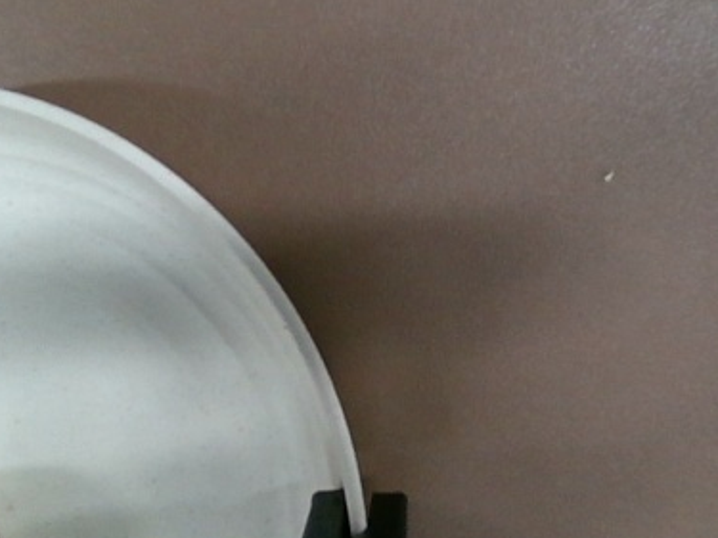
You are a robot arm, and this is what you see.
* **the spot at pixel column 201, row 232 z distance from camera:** 6.3 inches
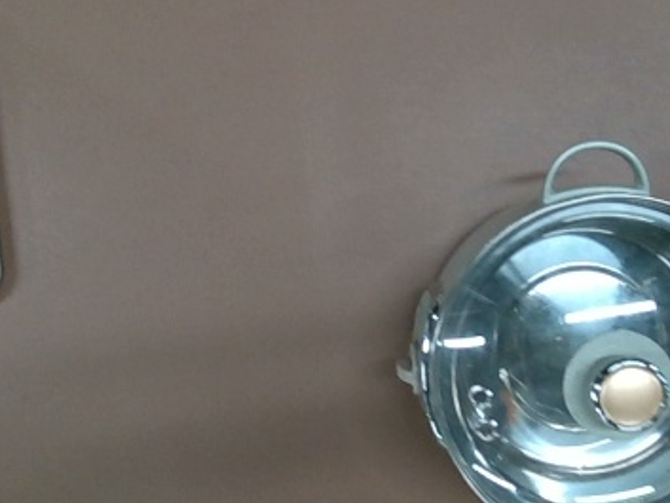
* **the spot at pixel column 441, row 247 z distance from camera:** 23.9 inches
